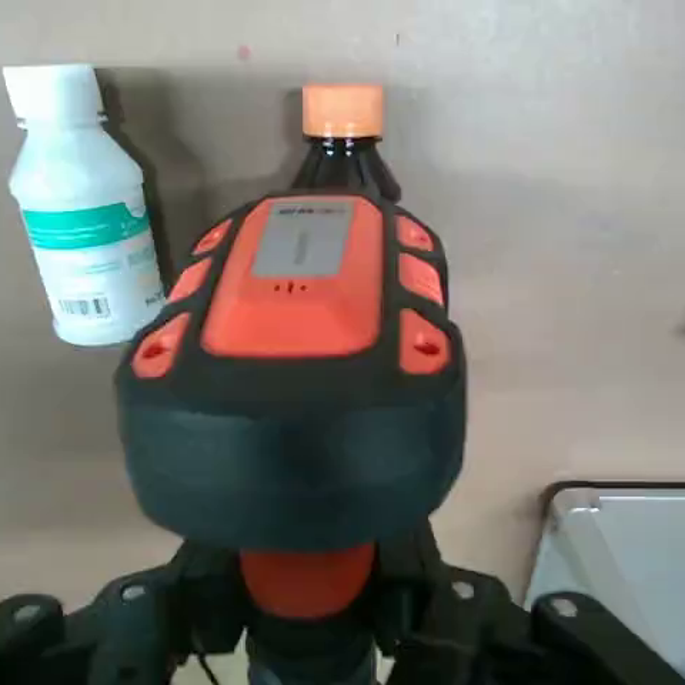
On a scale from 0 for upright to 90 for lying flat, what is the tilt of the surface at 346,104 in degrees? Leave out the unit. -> 83
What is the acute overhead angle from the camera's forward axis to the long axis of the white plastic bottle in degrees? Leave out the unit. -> 3
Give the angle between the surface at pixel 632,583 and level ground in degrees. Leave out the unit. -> 88
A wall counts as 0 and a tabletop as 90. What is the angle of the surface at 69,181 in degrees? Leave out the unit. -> 66
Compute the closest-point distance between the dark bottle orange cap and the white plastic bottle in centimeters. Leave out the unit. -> 6.3
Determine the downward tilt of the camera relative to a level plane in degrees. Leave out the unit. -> 62
